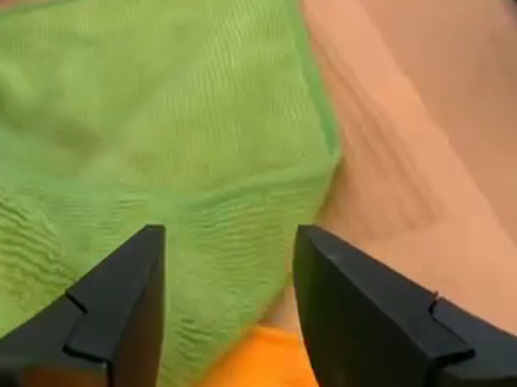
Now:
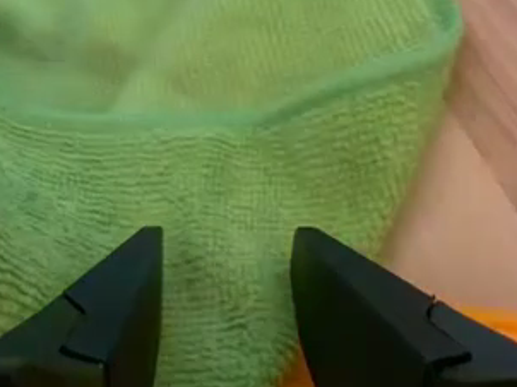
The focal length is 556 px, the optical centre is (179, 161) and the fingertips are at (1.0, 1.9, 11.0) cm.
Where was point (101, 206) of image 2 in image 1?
[76, 245]
